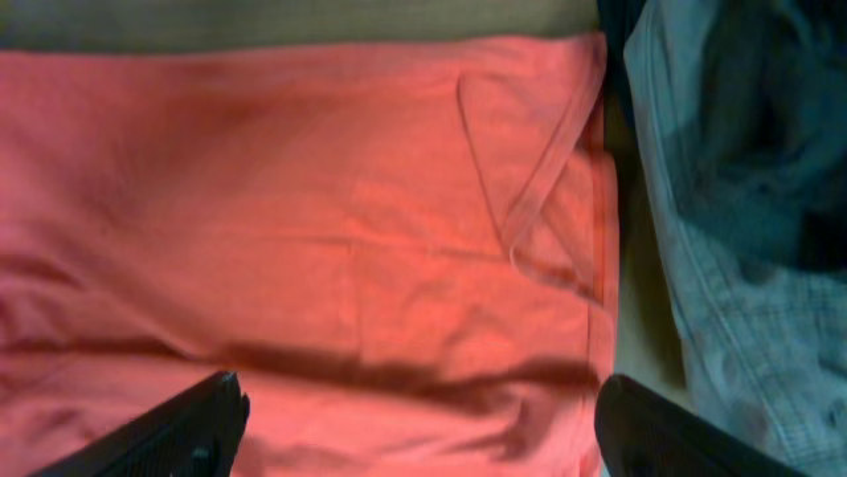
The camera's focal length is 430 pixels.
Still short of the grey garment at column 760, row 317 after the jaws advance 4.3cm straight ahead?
Yes.
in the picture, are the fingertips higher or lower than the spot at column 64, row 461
Higher.
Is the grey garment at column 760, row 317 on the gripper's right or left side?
Right.
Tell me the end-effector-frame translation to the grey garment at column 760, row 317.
Right: 14.5cm, down: 3.5cm and forward: 8.0cm.
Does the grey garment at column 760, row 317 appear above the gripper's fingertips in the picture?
Yes.
